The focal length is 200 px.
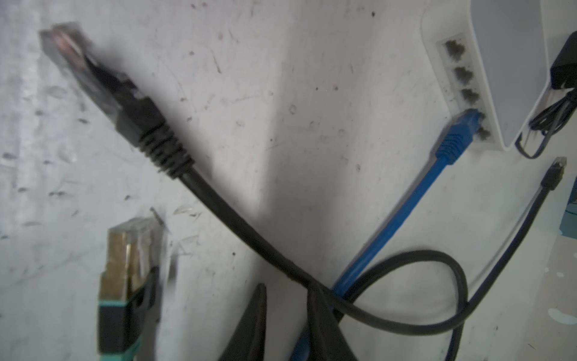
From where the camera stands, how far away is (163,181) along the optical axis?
73mm

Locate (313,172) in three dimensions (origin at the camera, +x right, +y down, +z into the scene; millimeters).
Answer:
(13, -2, 100)

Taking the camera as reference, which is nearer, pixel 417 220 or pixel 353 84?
pixel 353 84

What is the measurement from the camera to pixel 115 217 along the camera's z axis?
69 millimetres

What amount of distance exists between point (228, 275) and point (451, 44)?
0.158 metres

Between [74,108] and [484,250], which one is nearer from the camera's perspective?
[74,108]

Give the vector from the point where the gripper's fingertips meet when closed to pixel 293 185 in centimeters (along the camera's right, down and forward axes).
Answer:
(0.4, -4.7, 0.2)

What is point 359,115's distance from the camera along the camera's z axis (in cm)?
10.6

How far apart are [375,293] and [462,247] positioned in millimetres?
105

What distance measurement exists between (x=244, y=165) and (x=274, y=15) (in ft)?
0.186

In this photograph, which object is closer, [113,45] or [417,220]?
[113,45]

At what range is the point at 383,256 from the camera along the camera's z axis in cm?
13.4

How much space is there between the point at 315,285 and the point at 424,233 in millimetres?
108

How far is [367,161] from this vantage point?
0.373 feet

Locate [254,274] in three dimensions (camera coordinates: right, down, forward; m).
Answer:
(-0.015, 0.043, 0.096)

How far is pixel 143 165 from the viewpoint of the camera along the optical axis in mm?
70

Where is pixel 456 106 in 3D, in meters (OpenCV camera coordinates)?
(0.110, -0.044, 0.132)

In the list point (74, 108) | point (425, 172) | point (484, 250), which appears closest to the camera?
point (74, 108)

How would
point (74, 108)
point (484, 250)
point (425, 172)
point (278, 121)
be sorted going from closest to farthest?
point (74, 108), point (278, 121), point (425, 172), point (484, 250)

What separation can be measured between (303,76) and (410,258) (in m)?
0.127

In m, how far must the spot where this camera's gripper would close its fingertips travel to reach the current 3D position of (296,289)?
0.016

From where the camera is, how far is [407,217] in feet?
0.418

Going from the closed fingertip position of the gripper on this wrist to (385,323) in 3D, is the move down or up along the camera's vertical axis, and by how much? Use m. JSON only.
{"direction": "down", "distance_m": 0.042}

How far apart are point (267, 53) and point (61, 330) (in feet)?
0.385

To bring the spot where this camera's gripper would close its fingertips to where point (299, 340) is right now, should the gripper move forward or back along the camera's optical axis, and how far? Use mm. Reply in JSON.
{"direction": "forward", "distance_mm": 21}

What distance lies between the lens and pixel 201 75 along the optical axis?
73 millimetres

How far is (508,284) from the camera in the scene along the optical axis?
9.66 inches
